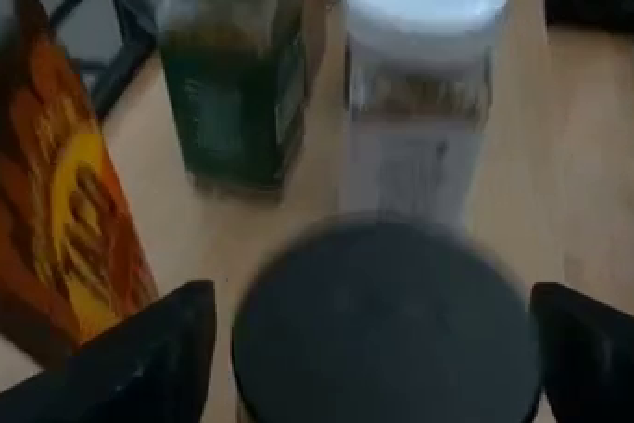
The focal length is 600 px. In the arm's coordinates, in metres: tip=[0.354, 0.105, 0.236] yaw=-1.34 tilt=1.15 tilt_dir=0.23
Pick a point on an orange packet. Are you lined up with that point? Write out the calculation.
Orange packet: at (30, 219)
Going straight down, the gripper lands: below the image
Gap right in the image ≈ -0.069 m
Gap up in the image ≈ 0.018 m
Image right, in the arm's axes = (cos(yaw), sin(yaw)) = (cos(-1.34), sin(-1.34)) = (0.229, -0.973)
Image up, in the arm's axes = (-sin(yaw), cos(yaw)) = (0.973, 0.229)
Move = gap right × image right + gap up × image up = -0.069 × (0.229, -0.973) + 0.018 × (0.973, 0.229) = (0.002, 0.071) m
Goal = tip + move = (0.354, 0.105) + (0.002, 0.071) = (0.356, 0.176) m
Length of the move = √(0.002² + 0.071²) = 0.071 m
Lined up (within 0.02 m)? 0.071 ≥ 0.02, so no
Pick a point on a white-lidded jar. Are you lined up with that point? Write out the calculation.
White-lidded jar: at (419, 71)
Going straight down, the gripper lands: below the image
Gap right in the image ≈ 0.015 m
Gap up in the image ≈ 0.073 m
Image right, in the arm's axes = (cos(yaw), sin(yaw)) = (cos(-1.34), sin(-1.34)) = (0.229, -0.973)
Image up, in the arm's axes = (-sin(yaw), cos(yaw)) = (0.973, 0.229)
Move = gap right × image right + gap up × image up = 0.015 × (0.229, -0.973) + 0.073 × (0.973, 0.229) = (0.074, 0.002) m
Goal = tip + move = (0.354, 0.105) + (0.074, 0.002) = (0.428, 0.107) m
Length of the move = √(0.074² + 0.002²) = 0.074 m
Lined up (within 0.02 m)? 0.074 ≥ 0.02, so no
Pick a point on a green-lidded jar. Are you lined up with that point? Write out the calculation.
Green-lidded jar: at (228, 43)
Going straight down, the gripper lands: below the image
Gap right in the image ≈ -0.040 m
Gap up in the image ≈ 0.109 m
Image right, in the arm's axes = (cos(yaw), sin(yaw)) = (cos(-1.34), sin(-1.34)) = (0.229, -0.973)
Image up, in the arm's axes = (-sin(yaw), cos(yaw)) = (0.973, 0.229)
Move = gap right × image right + gap up × image up = -0.040 × (0.229, -0.973) + 0.109 × (0.973, 0.229) = (0.097, 0.064) m
Goal = tip + move = (0.354, 0.105) + (0.097, 0.064) = (0.451, 0.169) m
Length of the move = √(0.097² + 0.064²) = 0.116 m
Lined up (within 0.02 m)? 0.116 ≥ 0.02, so no
